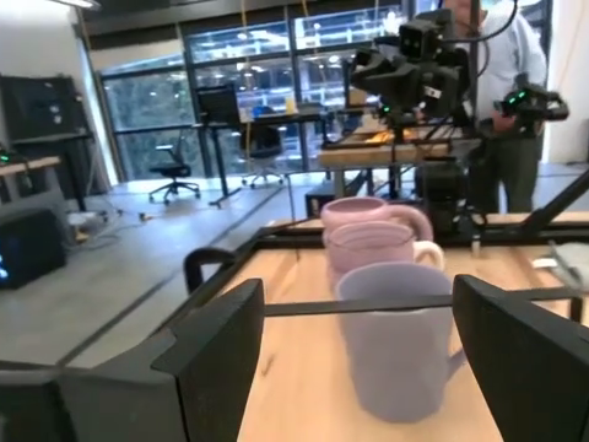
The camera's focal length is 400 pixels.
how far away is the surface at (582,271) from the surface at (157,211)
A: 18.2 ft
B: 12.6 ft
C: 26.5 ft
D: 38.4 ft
B: 12.6 ft
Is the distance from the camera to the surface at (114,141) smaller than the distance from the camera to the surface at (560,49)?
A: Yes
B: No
B: No
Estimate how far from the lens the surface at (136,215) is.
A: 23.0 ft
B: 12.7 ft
B: 12.7 ft
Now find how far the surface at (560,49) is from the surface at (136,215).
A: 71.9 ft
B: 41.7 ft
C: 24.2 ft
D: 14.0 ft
D: 14.0 ft
